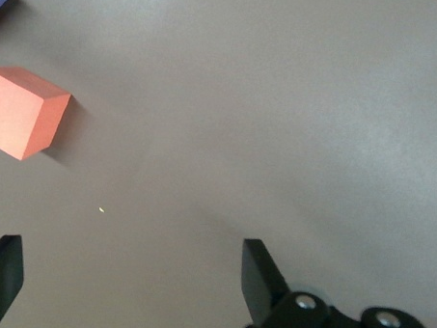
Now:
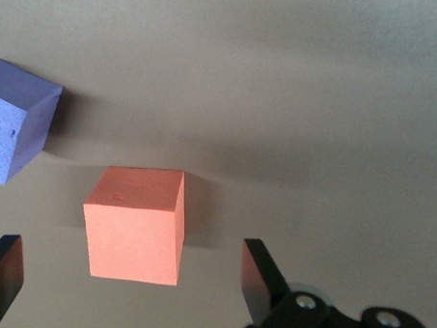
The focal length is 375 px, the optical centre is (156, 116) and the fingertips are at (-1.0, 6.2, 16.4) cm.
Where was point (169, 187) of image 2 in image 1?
[53, 92]
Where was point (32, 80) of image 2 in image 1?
out of view
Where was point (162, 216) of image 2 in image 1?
[34, 99]
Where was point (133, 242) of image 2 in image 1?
[5, 112]
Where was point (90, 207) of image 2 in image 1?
out of view
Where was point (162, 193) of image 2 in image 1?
[45, 92]
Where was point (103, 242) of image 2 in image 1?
out of view
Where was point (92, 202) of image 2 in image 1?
out of view
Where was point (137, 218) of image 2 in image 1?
[16, 93]
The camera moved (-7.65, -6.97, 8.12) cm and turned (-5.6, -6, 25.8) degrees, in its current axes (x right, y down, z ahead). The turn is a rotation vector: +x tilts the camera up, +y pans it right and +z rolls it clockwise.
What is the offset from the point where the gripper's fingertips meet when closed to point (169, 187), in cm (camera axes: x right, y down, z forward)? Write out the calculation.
Same point in image 1: (53, 92)
Lens distortion: small
Without the rotation = (53, 92) rotated by (5.6, 6, -25.8) degrees = (84, 95)
Shift in y = 95 - 187 = -92 px
Pixels from centre = 95 - 116 = -21 px
Depth = (focal length × move down - pixels from centre × move ahead) / shift = (375 × (-6.97) - (-21) × 8.12) / (-92) = (-2613.75 - (-170.52)) / (-92) = -2443.23 / (-92) = 26.6 cm
Right of the camera = (x - centre x) × depth / focal length = (169 - 156) × 26.6 / 375 = 0.9 cm
Down from the camera = (y - centre y) × depth / focal length = (187 - 116) × 26.6 / 375 = 5.0 cm
From the fingertips = (right, down, depth) - fingertips = (0.9, 5.0, 26.6) - (-1.0, 6.2, 16.4) = (1.9, -1.2, 10.2) cm
Between the fingers? no
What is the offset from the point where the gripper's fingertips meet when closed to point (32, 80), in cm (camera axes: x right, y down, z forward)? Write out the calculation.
Same point in image 1: out of view, so can't triangulate
Depth ≈ 27.3 cm
Right of the camera = (x - centre x) × depth / focal length = (32 - 156) × 27.3 / 375 = -9.0 cm
Down from the camera = (y - centre y) × depth / focal length = (80 - 116) × 27.3 / 375 = -2.6 cm
From the fingertips = (right, down, depth) - fingertips = (-9.0, -2.6, 27.3) - (-1.0, 6.2, 16.4) = (-8.0, -8.8, 10.9) cm
Between the fingers? no
